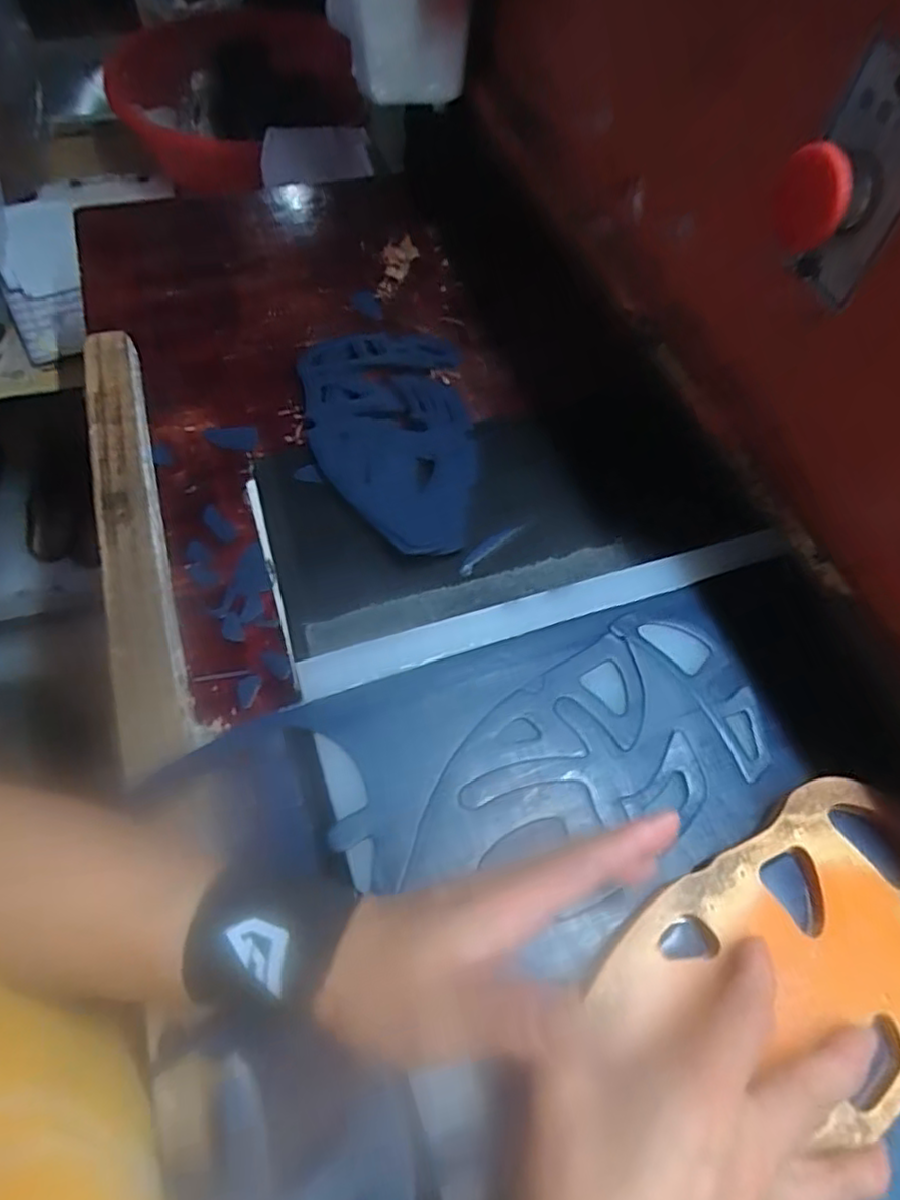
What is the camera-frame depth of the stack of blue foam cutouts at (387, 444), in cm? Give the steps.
Edges: (406, 334), (406, 555)
Actual size across the view ~ 16.6 cm
Size in pixels = 555 - 334 = 221 px
Focal length ~ 680 px
Depth = focal length * actual size / size in pixels = 680 * 16.6 / 221 = 51.1 cm
